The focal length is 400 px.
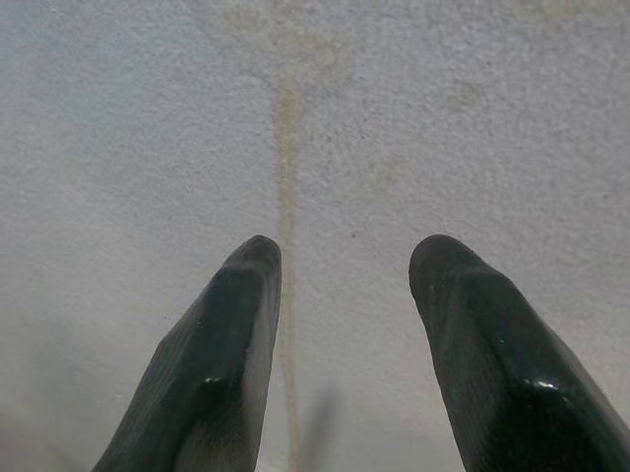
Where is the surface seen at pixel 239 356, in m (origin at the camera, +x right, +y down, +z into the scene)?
(-0.011, 0.019, 0.060)

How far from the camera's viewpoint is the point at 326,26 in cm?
11.5

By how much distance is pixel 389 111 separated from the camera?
12.3 cm

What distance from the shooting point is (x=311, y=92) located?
127mm

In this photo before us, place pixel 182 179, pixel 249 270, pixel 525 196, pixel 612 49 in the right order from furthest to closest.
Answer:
pixel 182 179, pixel 525 196, pixel 612 49, pixel 249 270

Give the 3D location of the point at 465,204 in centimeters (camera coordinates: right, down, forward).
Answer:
(5.0, -0.9, 13.1)

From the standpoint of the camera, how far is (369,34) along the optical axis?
0.113m

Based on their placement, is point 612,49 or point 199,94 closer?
point 612,49

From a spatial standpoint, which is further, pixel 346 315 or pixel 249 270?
pixel 346 315

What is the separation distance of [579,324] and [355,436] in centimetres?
13.2

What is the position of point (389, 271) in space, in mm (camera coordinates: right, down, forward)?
(30, 16, 155)

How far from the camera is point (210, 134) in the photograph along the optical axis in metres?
0.145

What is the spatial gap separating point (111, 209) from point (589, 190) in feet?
0.608

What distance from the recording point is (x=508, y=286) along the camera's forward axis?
7.1 cm

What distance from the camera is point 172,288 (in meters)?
0.199

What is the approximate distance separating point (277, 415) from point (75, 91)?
189 millimetres

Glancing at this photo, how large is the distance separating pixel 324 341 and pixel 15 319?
0.690 ft

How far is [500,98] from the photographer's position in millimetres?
112

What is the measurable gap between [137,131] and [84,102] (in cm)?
2.3

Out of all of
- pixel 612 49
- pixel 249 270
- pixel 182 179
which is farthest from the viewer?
pixel 182 179

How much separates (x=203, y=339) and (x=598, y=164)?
0.385ft

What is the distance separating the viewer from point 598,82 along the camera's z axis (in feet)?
0.337

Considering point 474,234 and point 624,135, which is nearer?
point 624,135
